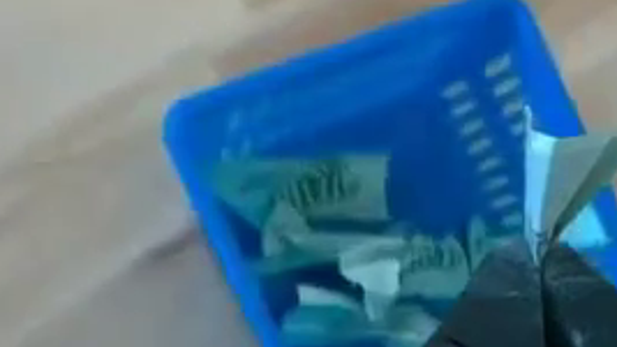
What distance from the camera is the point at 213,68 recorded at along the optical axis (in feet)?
0.82

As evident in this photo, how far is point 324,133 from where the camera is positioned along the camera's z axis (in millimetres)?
247

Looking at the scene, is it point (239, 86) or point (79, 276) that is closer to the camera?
point (239, 86)

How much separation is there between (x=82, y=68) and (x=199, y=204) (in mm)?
78

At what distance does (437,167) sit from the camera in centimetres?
26.2

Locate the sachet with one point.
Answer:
(551, 220)

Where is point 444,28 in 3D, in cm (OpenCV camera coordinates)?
(4.0, -4.3, 21.8)

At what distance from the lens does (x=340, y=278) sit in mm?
234

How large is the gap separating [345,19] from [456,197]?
7.4 cm

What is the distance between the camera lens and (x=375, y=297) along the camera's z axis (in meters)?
0.22

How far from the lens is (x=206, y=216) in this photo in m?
0.18

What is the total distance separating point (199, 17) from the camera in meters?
0.25

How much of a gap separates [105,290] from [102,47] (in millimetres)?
72

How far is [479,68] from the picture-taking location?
0.24 meters

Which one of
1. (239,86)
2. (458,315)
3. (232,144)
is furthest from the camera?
(232,144)

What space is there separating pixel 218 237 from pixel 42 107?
0.08m

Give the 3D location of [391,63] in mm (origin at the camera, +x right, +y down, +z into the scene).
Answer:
(25, -33, 223)

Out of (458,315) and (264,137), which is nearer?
(458,315)
